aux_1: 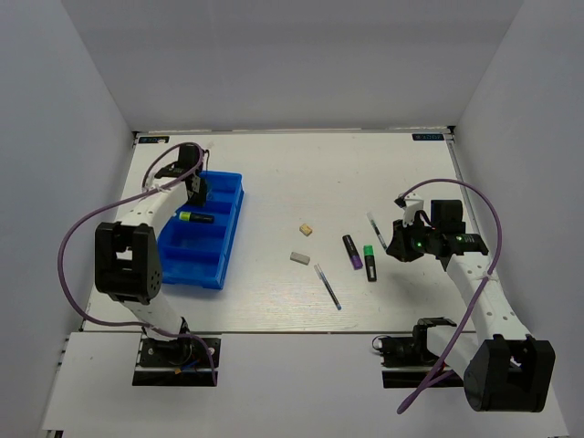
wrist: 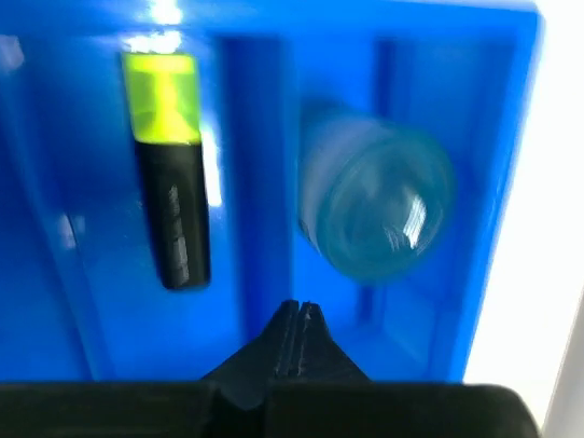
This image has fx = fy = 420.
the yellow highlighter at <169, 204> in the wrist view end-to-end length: 10.4 centimeters
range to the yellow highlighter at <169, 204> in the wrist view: 18.4 centimeters
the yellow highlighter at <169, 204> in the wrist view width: 2.7 centimeters
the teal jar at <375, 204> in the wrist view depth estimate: 16.3 centimeters
